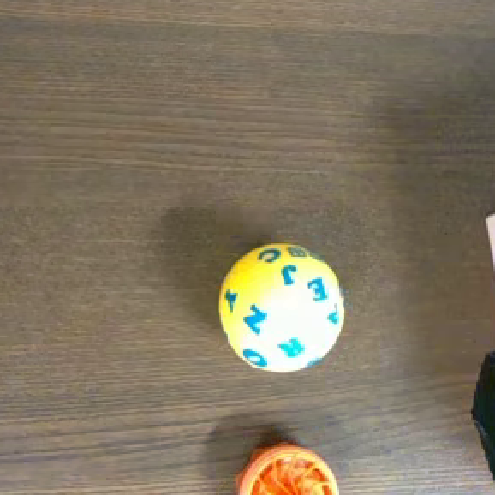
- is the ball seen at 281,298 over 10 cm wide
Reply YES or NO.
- NO
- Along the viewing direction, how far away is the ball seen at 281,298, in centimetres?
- Roughly 27.1 cm.
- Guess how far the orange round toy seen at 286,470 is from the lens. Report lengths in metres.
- Approximately 0.288 m.
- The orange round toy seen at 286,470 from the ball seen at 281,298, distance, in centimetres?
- ~9.5 cm
